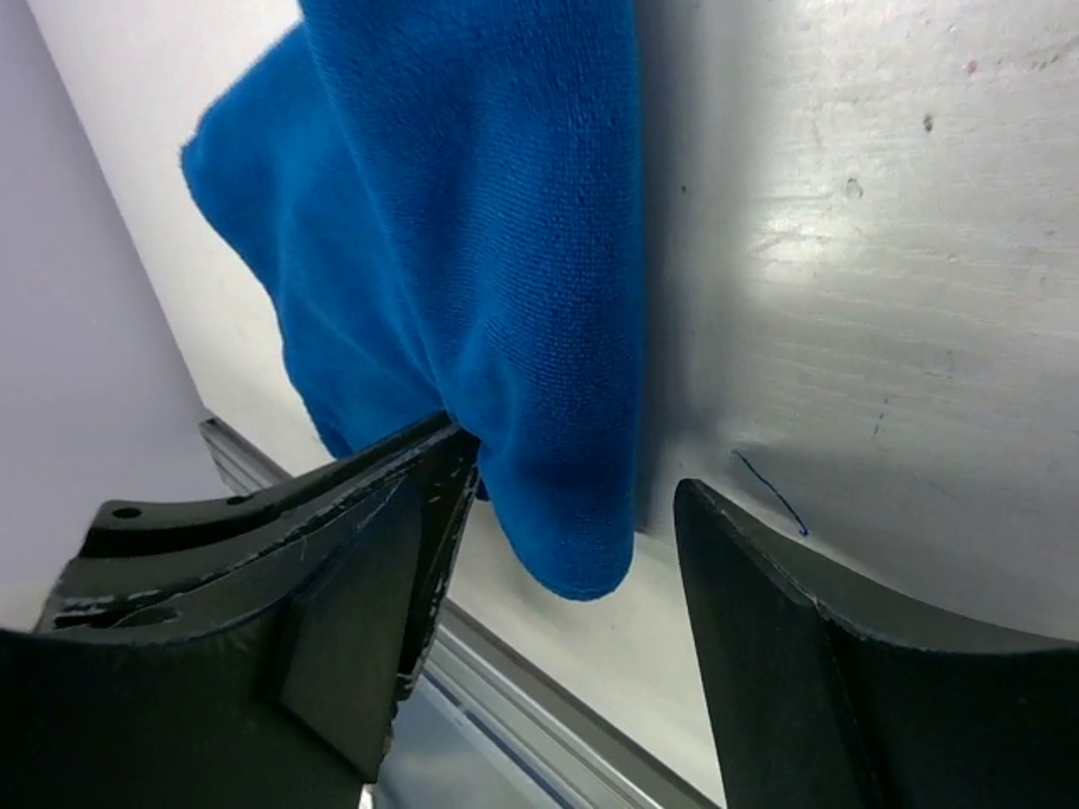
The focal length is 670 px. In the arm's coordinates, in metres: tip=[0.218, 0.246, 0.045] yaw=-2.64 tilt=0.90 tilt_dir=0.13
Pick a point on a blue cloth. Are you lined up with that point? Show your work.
Blue cloth: pixel (422, 169)
Where the gripper would land if lowered vertically: (560, 487)
Error right in the picture ≈ -0.033 m
Error up in the picture ≈ 0.066 m
Picture right, in the arm's axes = (cos(yaw), sin(yaw)) = (cos(-2.64), sin(-2.64)) = (-0.877, -0.481)
Picture up, in the arm's axes = (-sin(yaw), cos(yaw)) = (0.481, -0.877)
Move = error right * picture right + error up * picture up = -0.033 * (-0.877, -0.481) + 0.066 * (0.481, -0.877) = (0.061, -0.042) m
New position = tip + move = (0.218, 0.246) + (0.061, -0.042) = (0.279, 0.204) m
Distance to move = sqrt(0.061^2 + (-0.042)^2) = 0.074 m
Lined up (within 0.02 m)? 0.074 >= 0.02, so no
